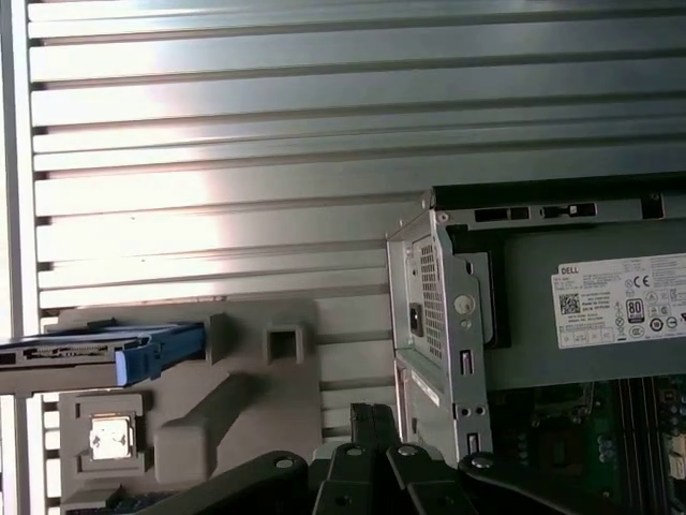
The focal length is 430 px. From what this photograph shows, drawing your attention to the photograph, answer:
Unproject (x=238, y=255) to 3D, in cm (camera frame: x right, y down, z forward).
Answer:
(-9.1, -0.6, 36.8)

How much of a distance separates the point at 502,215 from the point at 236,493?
0.17m

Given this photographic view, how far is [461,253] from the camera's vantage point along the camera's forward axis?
0.20 meters

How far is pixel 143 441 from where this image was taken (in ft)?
1.14

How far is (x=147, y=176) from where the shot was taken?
36.9cm

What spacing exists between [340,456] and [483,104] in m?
0.36

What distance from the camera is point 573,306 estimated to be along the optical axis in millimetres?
213

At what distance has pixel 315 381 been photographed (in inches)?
14.18

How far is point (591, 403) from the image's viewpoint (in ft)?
1.13

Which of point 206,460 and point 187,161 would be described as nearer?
point 206,460

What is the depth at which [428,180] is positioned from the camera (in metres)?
0.38

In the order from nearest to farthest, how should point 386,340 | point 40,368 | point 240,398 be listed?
point 40,368
point 240,398
point 386,340

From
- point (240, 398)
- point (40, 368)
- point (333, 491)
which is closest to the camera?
point (333, 491)

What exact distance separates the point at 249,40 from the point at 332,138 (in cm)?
11.7

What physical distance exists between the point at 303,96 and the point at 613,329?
300mm

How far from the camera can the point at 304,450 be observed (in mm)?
356

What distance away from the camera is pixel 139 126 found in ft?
1.22

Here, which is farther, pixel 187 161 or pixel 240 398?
pixel 187 161

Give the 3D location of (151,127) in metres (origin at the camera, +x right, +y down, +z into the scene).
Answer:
(-0.169, -0.120, 0.371)

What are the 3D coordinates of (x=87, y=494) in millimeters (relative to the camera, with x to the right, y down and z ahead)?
(-205, 185, 336)

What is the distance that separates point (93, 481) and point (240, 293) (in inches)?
7.61

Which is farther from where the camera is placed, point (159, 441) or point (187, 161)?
point (187, 161)

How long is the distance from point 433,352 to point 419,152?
0.605 feet
